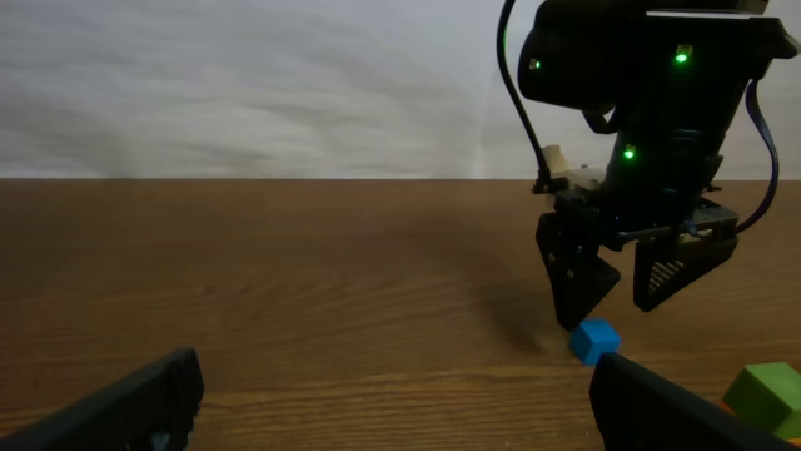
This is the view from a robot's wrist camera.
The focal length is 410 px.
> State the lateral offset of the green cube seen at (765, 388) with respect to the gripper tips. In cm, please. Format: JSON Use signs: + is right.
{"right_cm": 22.0}
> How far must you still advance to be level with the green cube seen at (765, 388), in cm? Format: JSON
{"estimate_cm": 11.9}
